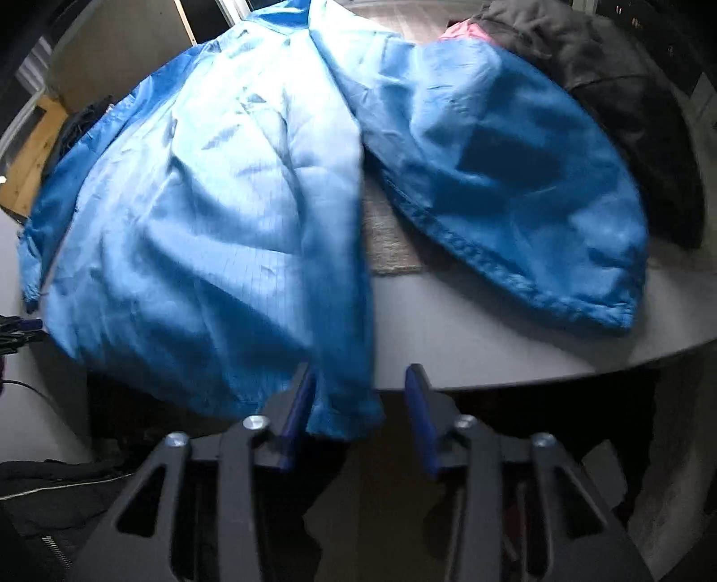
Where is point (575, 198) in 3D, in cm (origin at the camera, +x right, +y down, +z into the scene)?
(13.1, -6.0, 11.9)

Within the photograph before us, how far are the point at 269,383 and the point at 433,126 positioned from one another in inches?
7.09

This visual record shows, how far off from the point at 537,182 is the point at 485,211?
0.137ft

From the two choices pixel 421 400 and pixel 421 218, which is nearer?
pixel 421 400

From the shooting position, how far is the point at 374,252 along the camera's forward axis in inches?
6.28

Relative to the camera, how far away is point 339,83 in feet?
0.582

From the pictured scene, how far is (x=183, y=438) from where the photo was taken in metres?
0.064

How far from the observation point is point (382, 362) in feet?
0.484

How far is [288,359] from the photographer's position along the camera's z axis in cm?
13.9

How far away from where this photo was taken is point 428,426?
0.077 m

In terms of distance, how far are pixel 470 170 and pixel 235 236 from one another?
146 mm

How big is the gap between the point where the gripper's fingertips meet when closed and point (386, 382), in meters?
0.024

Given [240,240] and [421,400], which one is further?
[240,240]

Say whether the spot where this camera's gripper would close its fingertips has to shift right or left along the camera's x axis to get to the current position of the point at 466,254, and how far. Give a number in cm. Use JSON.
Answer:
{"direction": "right", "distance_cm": 5.6}

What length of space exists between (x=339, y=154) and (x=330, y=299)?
0.088 meters

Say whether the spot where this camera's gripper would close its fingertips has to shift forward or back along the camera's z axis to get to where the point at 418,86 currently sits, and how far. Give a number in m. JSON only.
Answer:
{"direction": "forward", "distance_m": 0.030}

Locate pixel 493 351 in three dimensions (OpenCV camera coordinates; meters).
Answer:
(0.075, 0.029, 0.136)

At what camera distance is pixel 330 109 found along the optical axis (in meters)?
0.163

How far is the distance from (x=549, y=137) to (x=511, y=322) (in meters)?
0.119

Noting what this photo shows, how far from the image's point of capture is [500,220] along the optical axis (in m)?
0.134

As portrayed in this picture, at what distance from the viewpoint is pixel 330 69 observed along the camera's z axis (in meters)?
0.184

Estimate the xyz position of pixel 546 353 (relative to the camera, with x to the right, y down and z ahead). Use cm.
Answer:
(10.7, 3.1, 12.9)

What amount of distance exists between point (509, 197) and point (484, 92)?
75mm

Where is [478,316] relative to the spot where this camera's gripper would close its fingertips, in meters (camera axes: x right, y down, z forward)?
(0.066, -0.027, 0.013)
